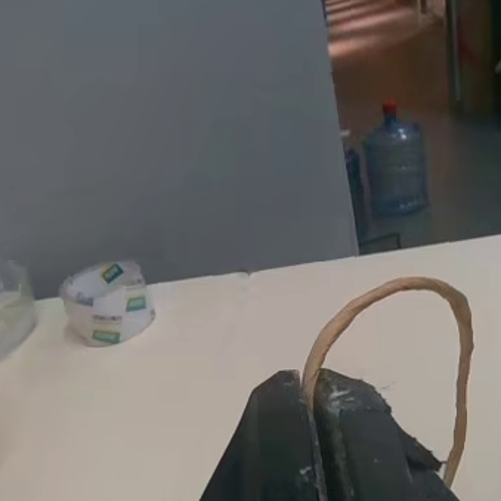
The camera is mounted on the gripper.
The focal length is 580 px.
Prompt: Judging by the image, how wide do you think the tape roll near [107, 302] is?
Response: 3.4 in

